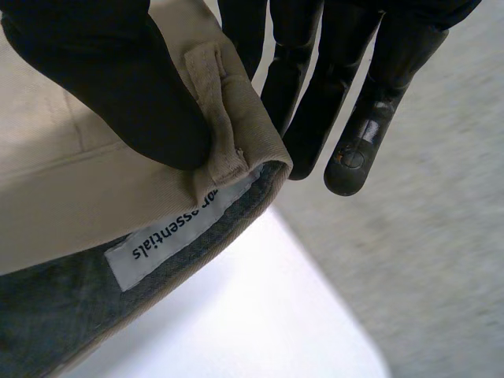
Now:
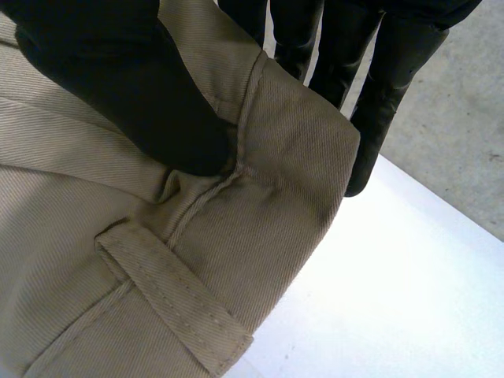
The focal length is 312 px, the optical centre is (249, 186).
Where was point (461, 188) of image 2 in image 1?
[331, 263]
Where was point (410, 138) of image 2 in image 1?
[303, 210]
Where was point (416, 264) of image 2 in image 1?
[221, 328]
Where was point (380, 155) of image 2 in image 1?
[277, 217]
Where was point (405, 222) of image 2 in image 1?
[243, 288]
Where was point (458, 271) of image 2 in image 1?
[266, 339]
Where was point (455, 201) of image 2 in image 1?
[325, 273]
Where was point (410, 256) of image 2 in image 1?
[219, 320]
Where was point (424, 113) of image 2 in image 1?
[317, 193]
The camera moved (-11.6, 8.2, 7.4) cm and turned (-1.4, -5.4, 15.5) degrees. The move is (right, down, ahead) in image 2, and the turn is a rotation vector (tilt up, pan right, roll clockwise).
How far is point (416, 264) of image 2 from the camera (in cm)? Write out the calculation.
Same point in image 1: (221, 328)
Lens distortion: small
Corrected for the turn = (221, 328) rotated by (1.4, 5.4, -15.5) degrees = (288, 318)
Shift in x = 288 - 416 = -128 px
Pixels from centre = 288 - 249 = 39 px
Depth = (focal length * move right - pixels from centre * move ahead) / shift = (312 * (-11.6) - 39 * 7.4) / (-128) = (-3619.2 - 288.6) / (-128) = -3907.8 / (-128) = 30.5 cm
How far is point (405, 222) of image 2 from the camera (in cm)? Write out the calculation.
Same point in image 1: (243, 288)
Lens distortion: small
Corrected for the turn = (243, 288) rotated by (1.4, 5.4, -15.5) degrees = (299, 274)
Shift in x = 299 - 405 = -106 px
Pixels from centre = 299 - 249 = 50 px
Depth = (focal length * move right - pixels from centre * move ahead) / shift = (312 * (-11.6) - 50 * 7.4) / (-106) = (-3619.2 - 370) / (-106) = -3989.2 / (-106) = 37.6 cm
